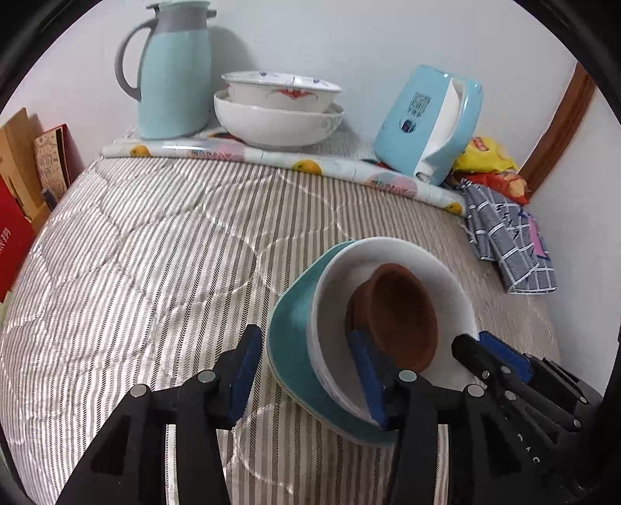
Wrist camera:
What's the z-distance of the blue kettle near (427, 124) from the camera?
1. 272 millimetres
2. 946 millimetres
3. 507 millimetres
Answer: 1.
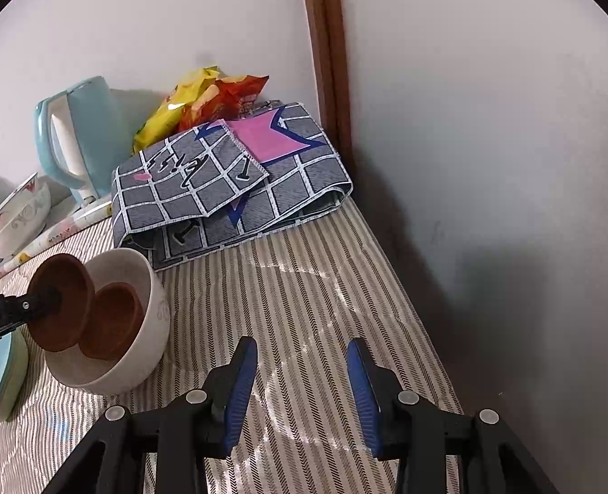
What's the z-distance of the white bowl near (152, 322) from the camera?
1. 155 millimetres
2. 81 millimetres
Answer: 1.
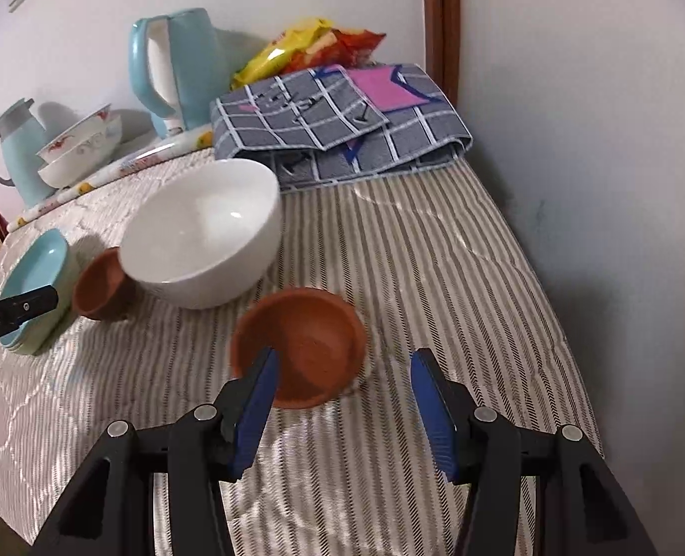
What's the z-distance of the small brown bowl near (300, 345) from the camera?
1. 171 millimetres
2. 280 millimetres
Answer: 1.
